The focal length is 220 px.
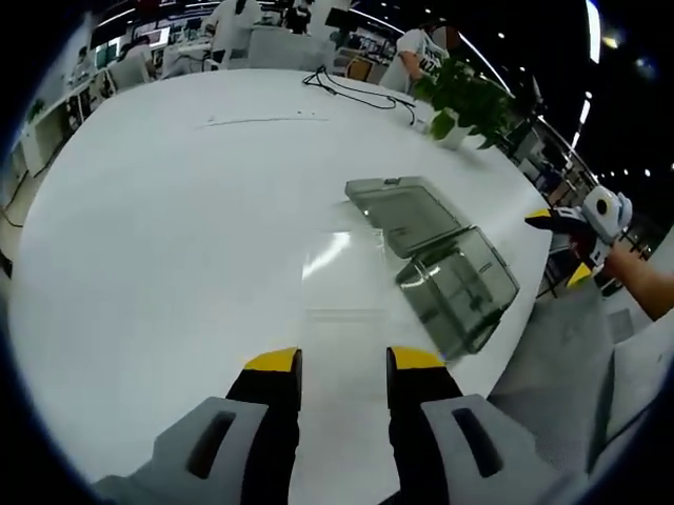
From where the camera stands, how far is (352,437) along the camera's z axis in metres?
0.133

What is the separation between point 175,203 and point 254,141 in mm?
174

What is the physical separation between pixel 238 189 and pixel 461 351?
304 millimetres

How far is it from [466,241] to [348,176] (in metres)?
0.205

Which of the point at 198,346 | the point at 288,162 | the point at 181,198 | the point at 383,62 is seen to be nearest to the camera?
the point at 198,346

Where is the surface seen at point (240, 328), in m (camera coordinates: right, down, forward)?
(-0.083, 0.063, 0.160)

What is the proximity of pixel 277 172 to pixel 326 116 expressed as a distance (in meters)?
0.276

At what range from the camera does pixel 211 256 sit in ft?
0.610

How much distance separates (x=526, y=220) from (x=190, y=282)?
17.30 inches

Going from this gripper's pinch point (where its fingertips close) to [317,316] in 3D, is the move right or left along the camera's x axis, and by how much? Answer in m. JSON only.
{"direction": "left", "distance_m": 0.025}

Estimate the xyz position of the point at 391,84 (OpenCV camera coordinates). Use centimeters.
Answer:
(36.7, -123.4, 127.5)

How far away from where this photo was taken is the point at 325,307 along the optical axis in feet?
0.638

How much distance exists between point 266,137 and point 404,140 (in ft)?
1.168

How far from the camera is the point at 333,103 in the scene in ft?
1.741

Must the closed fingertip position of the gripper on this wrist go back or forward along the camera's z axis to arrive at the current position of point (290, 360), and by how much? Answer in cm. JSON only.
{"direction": "back", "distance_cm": 2.2}

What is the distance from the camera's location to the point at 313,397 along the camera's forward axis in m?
0.147

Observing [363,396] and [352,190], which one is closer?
[363,396]

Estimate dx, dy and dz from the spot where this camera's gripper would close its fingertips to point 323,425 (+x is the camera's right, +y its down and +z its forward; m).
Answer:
(-0.017, 0.078, 0.019)

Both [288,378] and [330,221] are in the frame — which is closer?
[288,378]

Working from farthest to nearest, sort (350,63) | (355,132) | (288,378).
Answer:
(350,63) → (355,132) → (288,378)

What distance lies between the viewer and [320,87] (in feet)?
2.044

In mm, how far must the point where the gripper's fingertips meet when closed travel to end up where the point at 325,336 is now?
68

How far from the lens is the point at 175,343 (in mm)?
131

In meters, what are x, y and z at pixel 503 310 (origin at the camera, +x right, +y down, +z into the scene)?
(0.190, 0.070, 0.203)

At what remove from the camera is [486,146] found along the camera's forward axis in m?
0.556

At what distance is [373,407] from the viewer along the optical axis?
0.503ft
